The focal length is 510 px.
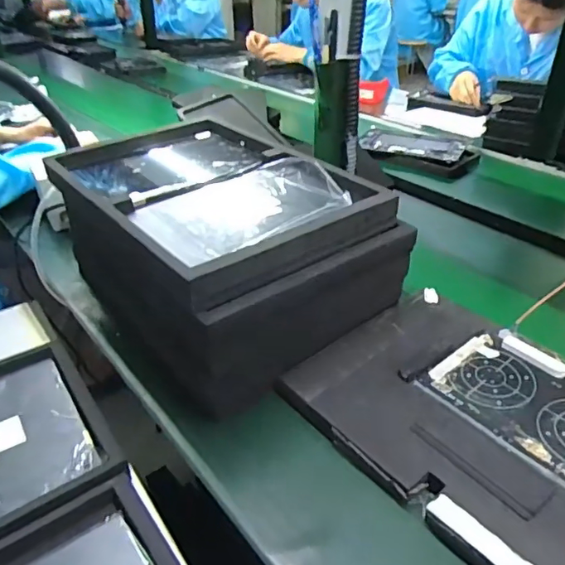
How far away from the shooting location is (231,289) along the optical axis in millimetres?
505

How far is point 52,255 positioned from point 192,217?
1.206 ft

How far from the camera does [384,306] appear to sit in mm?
655

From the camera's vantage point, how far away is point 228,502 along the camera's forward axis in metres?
0.484

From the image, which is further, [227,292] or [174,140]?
[174,140]

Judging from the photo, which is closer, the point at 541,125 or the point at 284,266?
the point at 284,266

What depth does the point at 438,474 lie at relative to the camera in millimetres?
466

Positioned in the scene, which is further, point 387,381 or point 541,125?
point 541,125

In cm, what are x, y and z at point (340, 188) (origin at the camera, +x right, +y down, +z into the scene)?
(7.1, -11.6, 63.3)

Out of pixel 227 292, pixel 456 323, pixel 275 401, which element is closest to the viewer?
pixel 227 292

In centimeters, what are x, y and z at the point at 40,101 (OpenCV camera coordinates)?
(-38.7, -28.9, 82.2)

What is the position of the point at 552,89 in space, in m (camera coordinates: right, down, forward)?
(0.583, -0.417, 1.109)

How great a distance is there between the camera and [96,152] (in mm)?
774

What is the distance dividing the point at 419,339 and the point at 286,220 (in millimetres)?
211

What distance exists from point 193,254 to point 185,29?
2.404 metres

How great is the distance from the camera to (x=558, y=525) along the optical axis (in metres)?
0.420

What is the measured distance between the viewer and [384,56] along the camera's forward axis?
74.99 inches

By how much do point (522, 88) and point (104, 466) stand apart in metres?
1.132

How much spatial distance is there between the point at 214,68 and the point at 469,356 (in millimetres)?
1757

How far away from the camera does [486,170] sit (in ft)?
3.822

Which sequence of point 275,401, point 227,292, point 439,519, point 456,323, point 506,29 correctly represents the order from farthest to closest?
point 506,29, point 456,323, point 275,401, point 227,292, point 439,519

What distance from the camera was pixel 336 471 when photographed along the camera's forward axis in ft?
1.637

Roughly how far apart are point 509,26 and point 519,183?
0.692m
